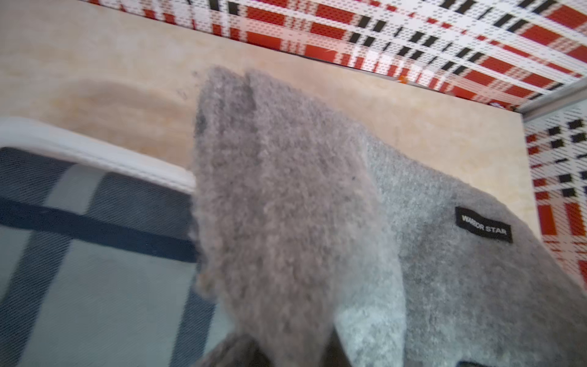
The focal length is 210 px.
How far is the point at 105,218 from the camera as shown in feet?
0.680

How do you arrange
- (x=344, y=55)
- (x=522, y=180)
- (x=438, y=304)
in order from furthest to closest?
(x=522, y=180) → (x=344, y=55) → (x=438, y=304)

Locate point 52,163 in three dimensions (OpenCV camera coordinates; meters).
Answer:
(-0.240, -0.017, 0.203)

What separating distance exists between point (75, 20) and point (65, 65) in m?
0.077

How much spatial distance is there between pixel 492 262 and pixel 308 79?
1.207 ft

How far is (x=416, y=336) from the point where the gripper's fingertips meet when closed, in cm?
9.8

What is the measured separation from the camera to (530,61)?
415 millimetres

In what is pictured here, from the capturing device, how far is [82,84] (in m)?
0.307

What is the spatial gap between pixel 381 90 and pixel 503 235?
13.51 inches

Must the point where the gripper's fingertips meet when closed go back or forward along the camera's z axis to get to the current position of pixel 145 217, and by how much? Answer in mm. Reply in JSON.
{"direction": "forward", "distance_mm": 121}

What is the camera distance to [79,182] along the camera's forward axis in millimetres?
205

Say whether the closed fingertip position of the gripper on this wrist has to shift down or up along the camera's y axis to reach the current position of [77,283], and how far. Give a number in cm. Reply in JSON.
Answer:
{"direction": "down", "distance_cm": 4.1}

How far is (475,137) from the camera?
18.57 inches

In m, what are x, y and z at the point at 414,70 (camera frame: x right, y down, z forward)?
(0.263, -0.228, 0.452)

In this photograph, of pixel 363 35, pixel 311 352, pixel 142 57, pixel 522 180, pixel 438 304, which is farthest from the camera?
pixel 522 180

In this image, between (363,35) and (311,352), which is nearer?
(311,352)

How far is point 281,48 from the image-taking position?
417mm

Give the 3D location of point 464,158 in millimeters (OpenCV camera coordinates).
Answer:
(373, -48, 451)

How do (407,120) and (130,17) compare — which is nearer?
(130,17)

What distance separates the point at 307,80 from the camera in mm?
400

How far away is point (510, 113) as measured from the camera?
0.518 meters

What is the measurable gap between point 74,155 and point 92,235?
77 mm

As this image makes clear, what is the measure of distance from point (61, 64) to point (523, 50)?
0.798 metres

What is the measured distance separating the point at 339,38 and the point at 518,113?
1.687ft

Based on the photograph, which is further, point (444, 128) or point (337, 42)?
point (444, 128)

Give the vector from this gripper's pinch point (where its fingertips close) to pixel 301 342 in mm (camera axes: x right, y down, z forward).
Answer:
(2, -3, -30)

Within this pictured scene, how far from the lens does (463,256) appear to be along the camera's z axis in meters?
0.162
